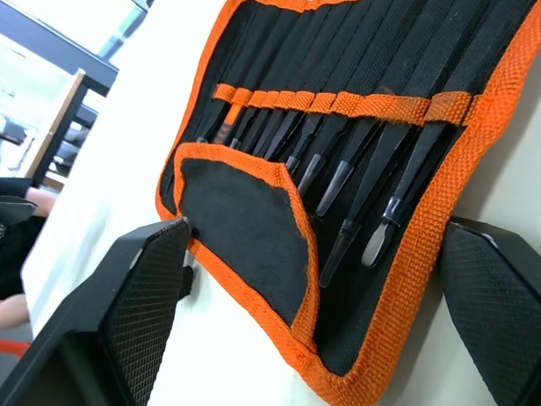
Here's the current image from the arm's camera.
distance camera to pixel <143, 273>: 2.7 inches
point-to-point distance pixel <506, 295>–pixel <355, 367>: 1.6 inches
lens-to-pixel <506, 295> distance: 2.6 inches
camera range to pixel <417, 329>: 3.6 inches
